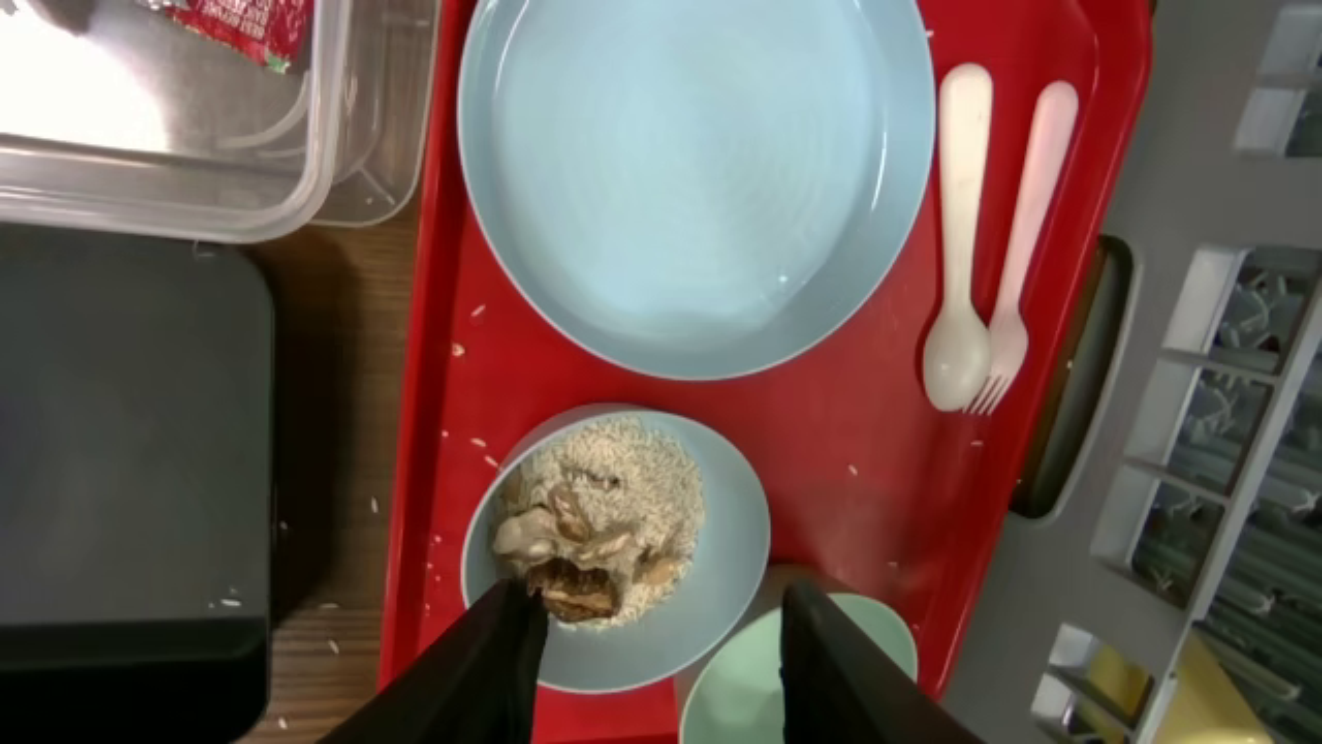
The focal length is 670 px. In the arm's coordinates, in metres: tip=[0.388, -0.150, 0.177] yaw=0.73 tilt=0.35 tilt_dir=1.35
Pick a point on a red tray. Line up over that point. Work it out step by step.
Red tray: at (829, 420)
Going straight down, the gripper lands at: (527, 344)
Gap right in the image ≈ 0.138 m
Gap up in the image ≈ -0.045 m
Image right, in the arm's axes = (cos(yaw), sin(yaw)) = (cos(0.73), sin(0.73)) = (0.745, 0.667)
Image up, in the arm's axes = (-sin(yaw), cos(yaw)) = (-0.667, 0.745)
Move = gap right * image right + gap up * image up = 0.138 * (0.745, 0.667) + (-0.045) * (-0.667, 0.745) = (0.133, 0.059) m
Target = tip + move = (0.388, -0.150) + (0.133, 0.059) = (0.521, -0.091) m
Length of the move = sqrt(0.133^2 + 0.059^2) = 0.145 m
Already lined up (within 0.02 m)? 0.145 >= 0.02, so no
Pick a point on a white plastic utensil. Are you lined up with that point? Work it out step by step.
White plastic utensil: at (1058, 102)
Going straight down, the gripper lands at: (527, 344)
Gap right in the image ≈ 0.236 m
Gap up in the image ≈ 0.100 m
Image right, in the arm's axes = (cos(yaw), sin(yaw)) = (cos(0.73), sin(0.73)) = (0.745, 0.667)
Image up, in the arm's axes = (-sin(yaw), cos(yaw)) = (-0.667, 0.745)
Move = gap right * image right + gap up * image up = 0.236 * (0.745, 0.667) + 0.100 * (-0.667, 0.745) = (0.109, 0.232) m
Target = tip + move = (0.388, -0.150) + (0.109, 0.232) = (0.497, 0.082) m
Length of the move = sqrt(0.109^2 + 0.232^2) = 0.256 m
Lined up (within 0.02 m)? 0.256 >= 0.02, so no
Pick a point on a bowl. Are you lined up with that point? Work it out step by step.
Bowl: at (695, 133)
Going straight down, the gripper lands at: (527, 344)
Gap right in the image ≈ 0.067 m
Gap up in the image ≈ 0.081 m
Image right, in the arm's axes = (cos(yaw), sin(yaw)) = (cos(0.73), sin(0.73)) = (0.745, 0.667)
Image up, in the arm's axes = (-sin(yaw), cos(yaw)) = (-0.667, 0.745)
Move = gap right * image right + gap up * image up = 0.067 * (0.745, 0.667) + 0.081 * (-0.667, 0.745) = (-0.004, 0.105) m
Target = tip + move = (0.388, -0.150) + (-0.004, 0.105) = (0.384, -0.045) m
Length of the move = sqrt((-0.004)^2 + 0.105^2) = 0.105 m
Lined up (within 0.02 m)? 0.105 >= 0.02, so no
